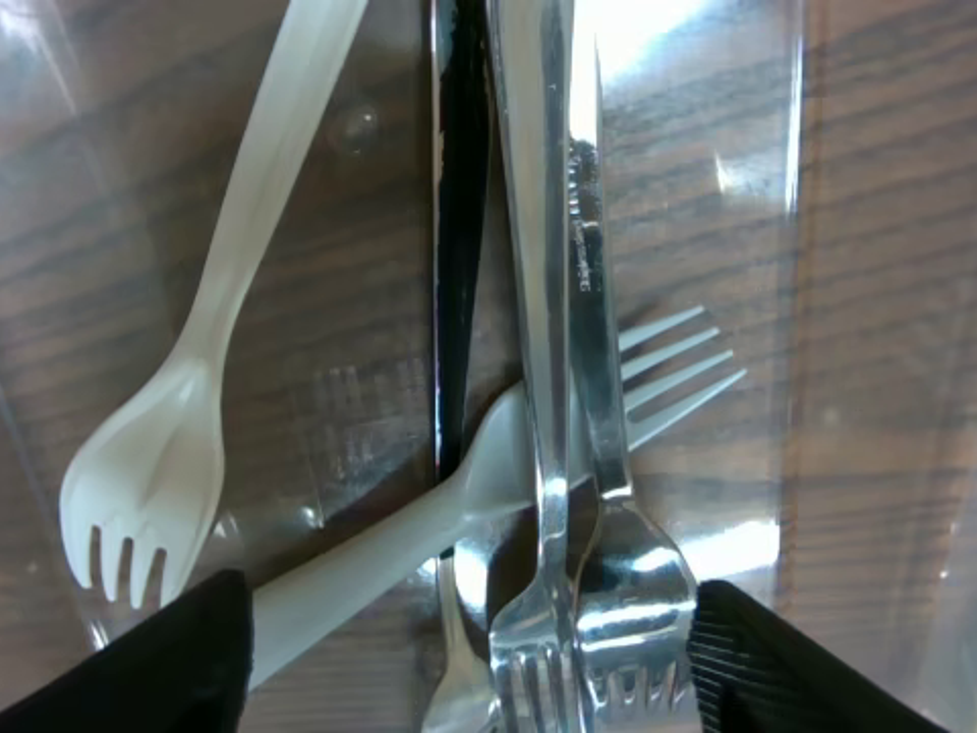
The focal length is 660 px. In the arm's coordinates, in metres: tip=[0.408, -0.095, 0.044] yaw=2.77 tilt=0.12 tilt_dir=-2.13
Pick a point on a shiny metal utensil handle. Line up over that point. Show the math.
Shiny metal utensil handle: at (597, 359)
Spot straight below the gripper: (465, 473)
Gap right in the image ≈ 0.025 m
Gap up in the image ≈ 0.024 m
Image right, in the arm's axes = (cos(yaw), sin(yaw)) = (cos(2.77), sin(2.77)) = (-0.932, 0.363)
Image up, in the arm's axes = (-sin(yaw), cos(yaw)) = (-0.363, -0.932)
Move = gap right × image right + gap up × image up = 0.025 × (-0.932, 0.363) + 0.024 × (-0.363, -0.932) = (-0.032, -0.013) m
Target = tip + move = (0.408, -0.095) + (-0.032, -0.013) = (0.376, -0.108) m
Distance to move = √((-0.032)² + (-0.013)²) = 0.035 m
Lined up to begin with (within 0.02 m)? 0.035 ≥ 0.02, so no
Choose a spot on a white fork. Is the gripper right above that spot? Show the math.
White fork: at (306, 601)
Spot straight below the gripper: (465, 473)
Gap right in the image ≈ -0.037 m
Gap up in the image ≈ -0.040 m
Image right, in the arm's axes = (cos(yaw), sin(yaw)) = (cos(2.77), sin(2.77)) = (-0.932, 0.363)
Image up, in the arm's axes = (-sin(yaw), cos(yaw)) = (-0.363, -0.932)
Move = gap right × image right + gap up × image up = -0.037 × (-0.932, 0.363) + (-0.040) × (-0.363, -0.932) = (0.049, 0.024) m
Target = tip + move = (0.408, -0.095) + (0.049, 0.024) = (0.457, -0.071) m
Distance to move = √(0.049² + 0.024²) = 0.055 m
Lined up (within 0.02 m)? 0.055 ≥ 0.02, so no
